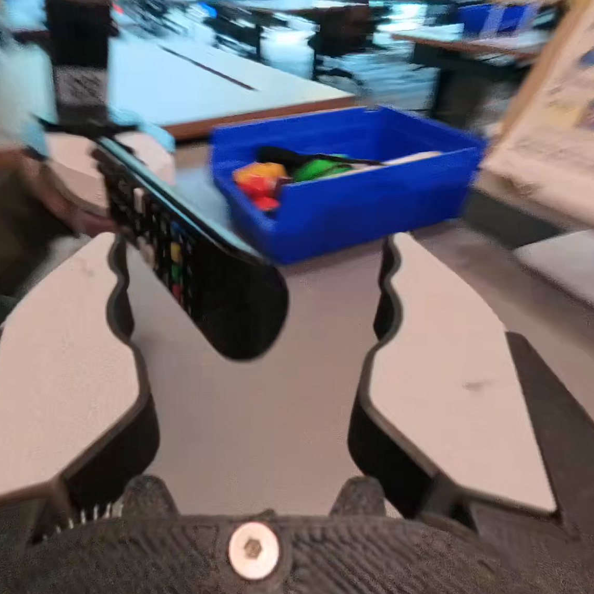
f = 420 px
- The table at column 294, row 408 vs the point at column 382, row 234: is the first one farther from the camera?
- No.
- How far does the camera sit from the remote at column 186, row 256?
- 14.9 cm.
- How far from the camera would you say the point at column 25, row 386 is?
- 7.2 cm.
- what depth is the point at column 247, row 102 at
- 86.0 cm.
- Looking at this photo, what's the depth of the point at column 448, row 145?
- 55.8 cm.
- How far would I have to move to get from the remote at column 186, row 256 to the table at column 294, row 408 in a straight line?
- 21.0 cm.
